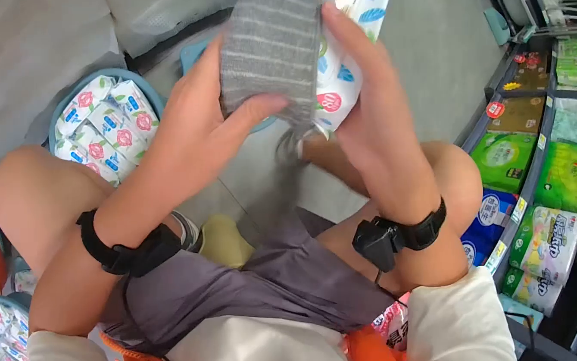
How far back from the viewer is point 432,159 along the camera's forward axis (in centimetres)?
32.2

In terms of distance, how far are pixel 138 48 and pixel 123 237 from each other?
0.467m

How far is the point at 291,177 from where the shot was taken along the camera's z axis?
0.773m

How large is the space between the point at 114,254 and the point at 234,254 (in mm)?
402

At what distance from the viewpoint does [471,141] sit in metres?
1.007

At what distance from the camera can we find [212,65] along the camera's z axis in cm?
17.7

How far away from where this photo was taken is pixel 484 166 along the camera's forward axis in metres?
0.845

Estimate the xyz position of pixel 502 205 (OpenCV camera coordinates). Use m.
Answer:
(0.732, 0.082, 0.676)

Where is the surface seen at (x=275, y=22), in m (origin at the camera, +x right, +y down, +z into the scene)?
(-0.006, -0.113, 0.166)

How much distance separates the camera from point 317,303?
1.347ft

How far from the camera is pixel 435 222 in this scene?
0.236 metres

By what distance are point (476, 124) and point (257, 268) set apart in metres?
1.221

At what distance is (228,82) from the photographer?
7.23 inches

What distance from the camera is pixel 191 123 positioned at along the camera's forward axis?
180mm

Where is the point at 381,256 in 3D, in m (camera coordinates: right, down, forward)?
(0.096, 0.075, 0.250)
